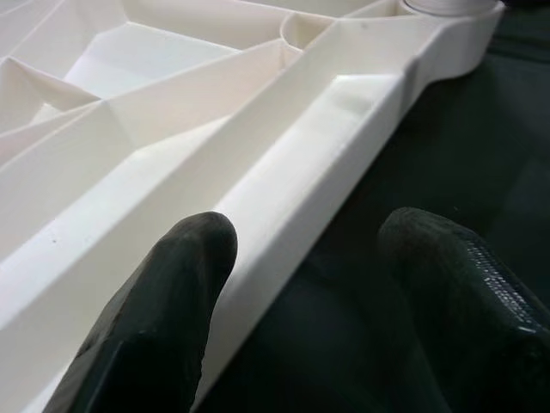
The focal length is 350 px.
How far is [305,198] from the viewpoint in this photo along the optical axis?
122mm

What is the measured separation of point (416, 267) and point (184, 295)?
0.051m

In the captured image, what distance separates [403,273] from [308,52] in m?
0.131

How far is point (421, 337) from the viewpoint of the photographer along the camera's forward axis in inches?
2.99

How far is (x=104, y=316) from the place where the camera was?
61 millimetres

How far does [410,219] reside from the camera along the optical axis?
0.283 feet

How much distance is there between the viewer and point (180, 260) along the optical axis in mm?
69

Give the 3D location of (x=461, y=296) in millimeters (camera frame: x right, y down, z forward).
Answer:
(34, 17, 66)

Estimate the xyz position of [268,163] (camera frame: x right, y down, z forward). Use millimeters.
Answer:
(-5, -19, 165)

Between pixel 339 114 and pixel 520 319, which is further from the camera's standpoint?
pixel 339 114

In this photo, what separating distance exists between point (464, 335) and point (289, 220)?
6.3cm

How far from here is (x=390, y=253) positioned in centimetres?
9.0

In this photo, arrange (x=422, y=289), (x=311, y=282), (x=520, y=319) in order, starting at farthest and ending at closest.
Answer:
(x=311, y=282) > (x=422, y=289) > (x=520, y=319)

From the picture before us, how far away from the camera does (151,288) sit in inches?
2.41

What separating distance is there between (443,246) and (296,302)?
0.230 ft

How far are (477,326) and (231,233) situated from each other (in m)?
0.061

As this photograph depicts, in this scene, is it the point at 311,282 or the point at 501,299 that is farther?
the point at 311,282

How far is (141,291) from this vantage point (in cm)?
6.1

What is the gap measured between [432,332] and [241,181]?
0.346 feet

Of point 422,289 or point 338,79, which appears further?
point 338,79

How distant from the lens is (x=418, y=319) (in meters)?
0.076

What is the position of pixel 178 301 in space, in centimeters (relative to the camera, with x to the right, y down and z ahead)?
(-1.8, 1.7, 6.2)

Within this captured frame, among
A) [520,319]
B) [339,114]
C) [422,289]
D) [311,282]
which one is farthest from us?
[339,114]
